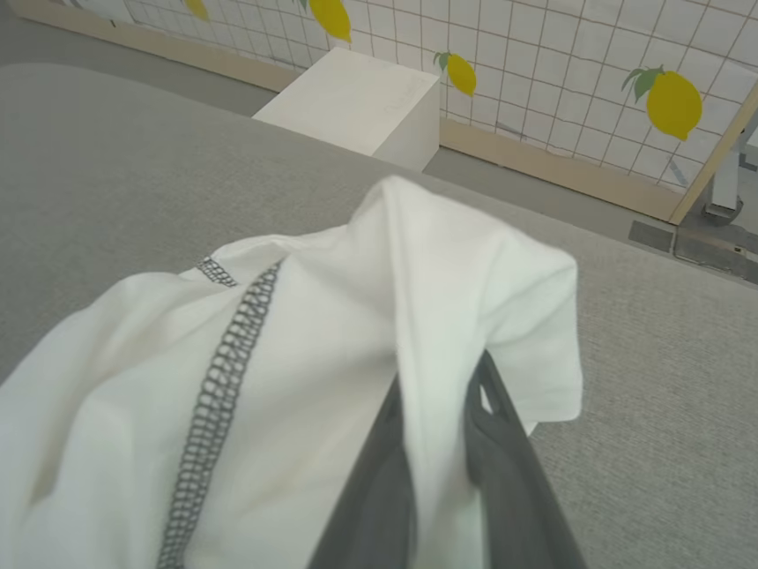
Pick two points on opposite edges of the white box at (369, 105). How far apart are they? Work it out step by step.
Physical span ~ 24.6 cm
Opposite edges: (294, 81), (438, 127)
Apparent span = sqrt((438 - 294)**2 + (127 - 81)**2) = 151 px
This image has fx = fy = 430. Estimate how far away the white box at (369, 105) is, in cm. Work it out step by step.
Depth = focal length * physical span / apparent span = 430 * 24.6 / 151 = 70.1 cm
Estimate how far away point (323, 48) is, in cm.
75.7
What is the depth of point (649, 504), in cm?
18.6
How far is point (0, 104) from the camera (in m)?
0.34
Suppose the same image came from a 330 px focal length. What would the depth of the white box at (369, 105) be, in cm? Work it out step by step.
Depth = focal length * physical span / apparent span = 330 * 24.6 / 151 = 53.8 cm
